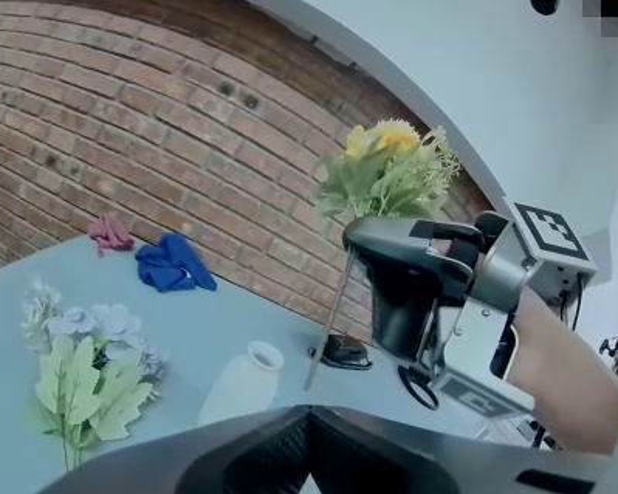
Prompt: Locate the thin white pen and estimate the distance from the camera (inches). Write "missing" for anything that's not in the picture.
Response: missing

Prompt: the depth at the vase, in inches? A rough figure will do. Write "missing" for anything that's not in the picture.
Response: 7

